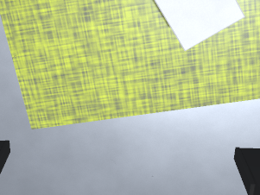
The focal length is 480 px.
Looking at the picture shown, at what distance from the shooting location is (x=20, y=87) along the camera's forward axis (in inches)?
16.18

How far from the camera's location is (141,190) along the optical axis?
0.45 meters

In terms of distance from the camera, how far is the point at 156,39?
1.287ft

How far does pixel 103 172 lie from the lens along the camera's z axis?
17.48 inches

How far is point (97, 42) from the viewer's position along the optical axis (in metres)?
0.39
